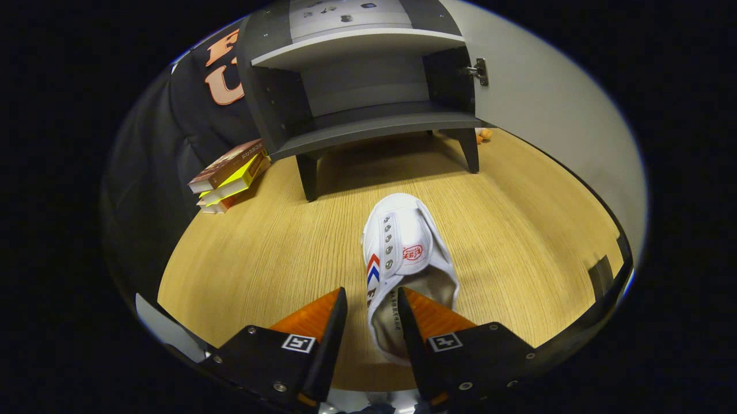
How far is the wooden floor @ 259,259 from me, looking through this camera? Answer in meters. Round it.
0.25 m
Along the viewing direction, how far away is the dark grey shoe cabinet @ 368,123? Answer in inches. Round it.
10 in
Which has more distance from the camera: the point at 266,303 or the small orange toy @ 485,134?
the small orange toy @ 485,134
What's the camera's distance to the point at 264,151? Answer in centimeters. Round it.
50 cm
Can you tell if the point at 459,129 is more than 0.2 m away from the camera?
yep
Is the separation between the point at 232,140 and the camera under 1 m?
yep
